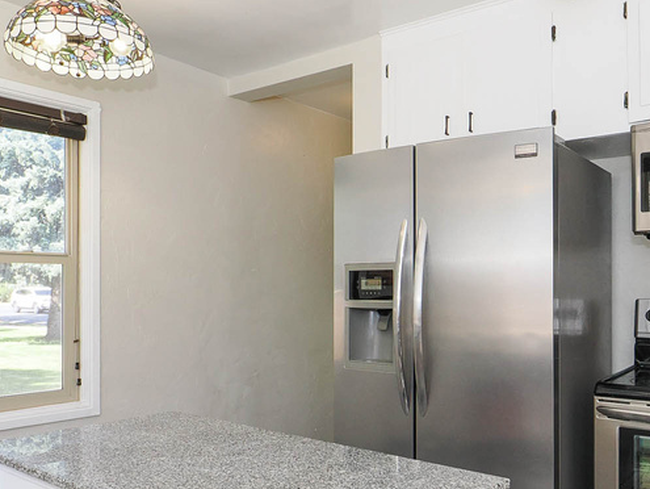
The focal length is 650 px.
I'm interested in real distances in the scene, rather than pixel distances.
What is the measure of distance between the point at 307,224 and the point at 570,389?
2334 millimetres

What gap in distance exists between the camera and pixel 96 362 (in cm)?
309

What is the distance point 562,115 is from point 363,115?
3.20 feet

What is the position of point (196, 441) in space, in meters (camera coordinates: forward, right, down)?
(1.54, -0.29, 0.46)

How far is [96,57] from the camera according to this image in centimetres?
212

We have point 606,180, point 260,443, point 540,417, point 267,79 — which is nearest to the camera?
point 260,443

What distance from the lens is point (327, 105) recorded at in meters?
4.26

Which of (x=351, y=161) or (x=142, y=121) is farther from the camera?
(x=142, y=121)

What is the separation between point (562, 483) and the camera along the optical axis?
6.70ft

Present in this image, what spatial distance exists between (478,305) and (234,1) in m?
1.61

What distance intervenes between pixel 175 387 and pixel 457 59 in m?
2.10

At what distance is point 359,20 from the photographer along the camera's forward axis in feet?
9.56

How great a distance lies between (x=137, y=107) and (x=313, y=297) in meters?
1.55

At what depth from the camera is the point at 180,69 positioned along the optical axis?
3.51 metres

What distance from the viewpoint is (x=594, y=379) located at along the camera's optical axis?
232 centimetres

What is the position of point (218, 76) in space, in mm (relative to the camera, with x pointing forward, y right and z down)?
(3700, -557, -904)

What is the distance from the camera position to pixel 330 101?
13.7ft

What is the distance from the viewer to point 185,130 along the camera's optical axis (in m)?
3.51

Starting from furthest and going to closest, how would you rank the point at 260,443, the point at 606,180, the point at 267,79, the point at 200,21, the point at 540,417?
the point at 267,79 → the point at 200,21 → the point at 606,180 → the point at 540,417 → the point at 260,443

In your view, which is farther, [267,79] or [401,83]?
[267,79]

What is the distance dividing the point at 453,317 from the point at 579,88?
0.98 metres

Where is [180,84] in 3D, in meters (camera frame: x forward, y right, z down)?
(3.50, -0.72, -0.81)

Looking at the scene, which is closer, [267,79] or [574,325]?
[574,325]
